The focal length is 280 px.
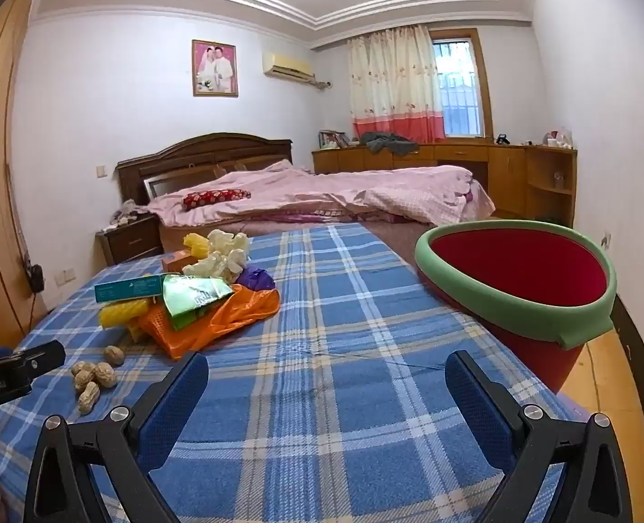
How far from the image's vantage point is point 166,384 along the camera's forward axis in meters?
0.07

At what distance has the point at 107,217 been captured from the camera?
65.72 inches

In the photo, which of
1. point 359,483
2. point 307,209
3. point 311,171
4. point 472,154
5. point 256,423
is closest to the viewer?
point 359,483

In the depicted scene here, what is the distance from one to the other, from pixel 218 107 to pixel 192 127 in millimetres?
382

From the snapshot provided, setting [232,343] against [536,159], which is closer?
[232,343]

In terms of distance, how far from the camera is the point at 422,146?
288.1 centimetres

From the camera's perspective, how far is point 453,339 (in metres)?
0.18

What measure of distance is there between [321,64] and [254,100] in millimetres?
1513

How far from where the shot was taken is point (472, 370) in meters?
0.08

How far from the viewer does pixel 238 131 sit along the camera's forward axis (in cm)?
262.9

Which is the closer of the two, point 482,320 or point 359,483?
point 359,483

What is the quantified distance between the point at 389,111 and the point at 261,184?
6.784 ft

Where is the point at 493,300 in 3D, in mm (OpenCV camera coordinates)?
(129, 29, 183)

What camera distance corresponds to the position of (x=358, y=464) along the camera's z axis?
10.4 cm

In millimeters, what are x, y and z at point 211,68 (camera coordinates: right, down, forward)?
(-1109, -1938, 2180)

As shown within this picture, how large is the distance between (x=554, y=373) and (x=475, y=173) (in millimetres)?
3110

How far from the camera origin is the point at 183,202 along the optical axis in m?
1.68

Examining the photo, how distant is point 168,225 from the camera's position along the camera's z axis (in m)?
1.61

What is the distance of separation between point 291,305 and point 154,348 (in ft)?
0.44

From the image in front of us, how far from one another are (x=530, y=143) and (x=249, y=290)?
3519 millimetres

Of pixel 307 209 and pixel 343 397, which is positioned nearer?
pixel 343 397

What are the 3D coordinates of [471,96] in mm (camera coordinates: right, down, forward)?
(1841, -2089, 2731)

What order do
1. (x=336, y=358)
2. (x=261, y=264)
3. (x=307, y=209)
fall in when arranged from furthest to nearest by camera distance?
1. (x=307, y=209)
2. (x=261, y=264)
3. (x=336, y=358)
